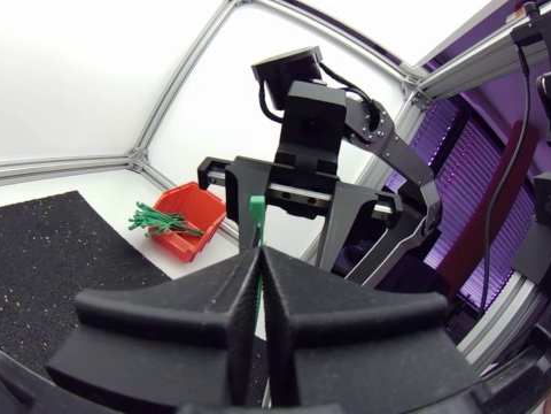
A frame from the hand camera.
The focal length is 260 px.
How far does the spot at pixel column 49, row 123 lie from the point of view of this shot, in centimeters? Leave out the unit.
42.1
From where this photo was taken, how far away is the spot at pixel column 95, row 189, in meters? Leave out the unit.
0.588
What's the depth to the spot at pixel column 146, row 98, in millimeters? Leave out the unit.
726
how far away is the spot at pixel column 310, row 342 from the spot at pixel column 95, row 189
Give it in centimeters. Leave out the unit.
74.2
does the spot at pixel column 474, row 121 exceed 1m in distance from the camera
yes
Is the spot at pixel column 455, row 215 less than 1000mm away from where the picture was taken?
no
